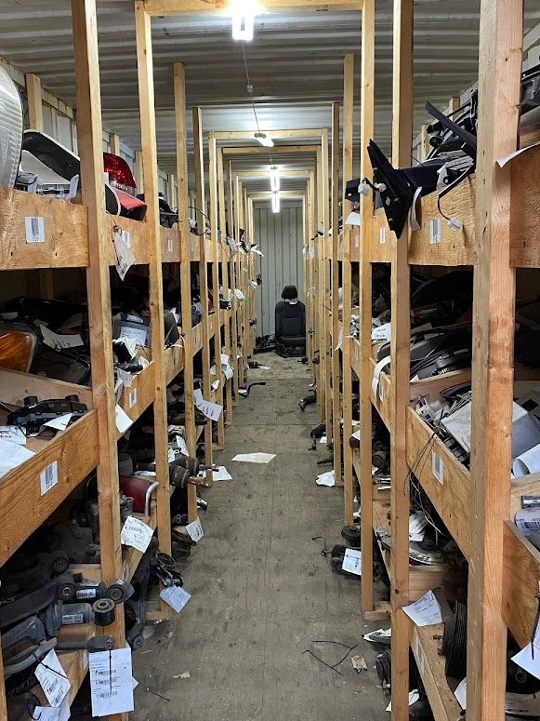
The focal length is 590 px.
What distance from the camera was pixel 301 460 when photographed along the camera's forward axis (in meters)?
5.27

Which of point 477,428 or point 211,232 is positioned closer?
point 477,428

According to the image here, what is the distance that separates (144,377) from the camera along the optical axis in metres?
2.57

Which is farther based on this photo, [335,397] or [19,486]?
[335,397]

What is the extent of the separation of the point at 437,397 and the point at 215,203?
3.55 meters

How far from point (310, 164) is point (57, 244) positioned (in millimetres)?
6801

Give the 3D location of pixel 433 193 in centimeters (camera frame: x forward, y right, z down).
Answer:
(150, 41, -42)

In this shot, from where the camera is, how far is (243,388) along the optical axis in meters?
8.15

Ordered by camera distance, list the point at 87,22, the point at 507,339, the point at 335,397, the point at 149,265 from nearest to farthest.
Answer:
the point at 507,339 < the point at 87,22 < the point at 149,265 < the point at 335,397

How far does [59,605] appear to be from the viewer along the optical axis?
1.78 metres

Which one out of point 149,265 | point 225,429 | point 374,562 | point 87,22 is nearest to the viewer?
point 87,22

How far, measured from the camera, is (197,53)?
324cm

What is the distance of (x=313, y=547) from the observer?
368 cm

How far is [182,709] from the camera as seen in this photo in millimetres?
2368

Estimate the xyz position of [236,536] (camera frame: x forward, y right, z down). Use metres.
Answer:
(3.83, -0.22, 1.13)

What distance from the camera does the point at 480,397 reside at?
110 centimetres

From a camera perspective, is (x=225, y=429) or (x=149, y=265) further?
(x=225, y=429)

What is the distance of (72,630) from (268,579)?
5.44 feet

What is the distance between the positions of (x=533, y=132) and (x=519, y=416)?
0.64 metres

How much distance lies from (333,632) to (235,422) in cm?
382

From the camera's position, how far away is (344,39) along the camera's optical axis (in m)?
3.13

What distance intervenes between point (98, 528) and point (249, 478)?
2754mm

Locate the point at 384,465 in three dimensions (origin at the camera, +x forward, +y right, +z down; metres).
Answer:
(3.16, 0.60, 0.55)
